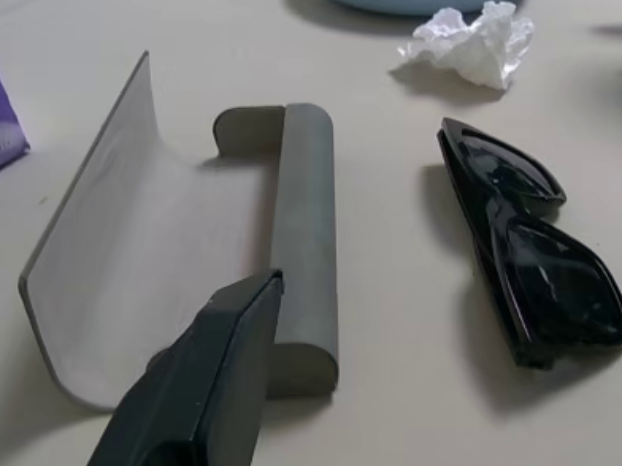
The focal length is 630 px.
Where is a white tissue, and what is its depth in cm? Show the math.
Position in the image: (484, 49)
Opposite edges: (427, 23), (524, 53)
Size in the image = sqrt((524 - 427)^2 + (53 - 23)^2) = 102 px
Physical size ≈ 6.2 cm
Depth = focal length * physical size / size in the image = 630 * 6.2 / 102 = 38.3 cm
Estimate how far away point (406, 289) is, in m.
0.249
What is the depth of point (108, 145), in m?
0.230
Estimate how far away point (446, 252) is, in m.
0.266
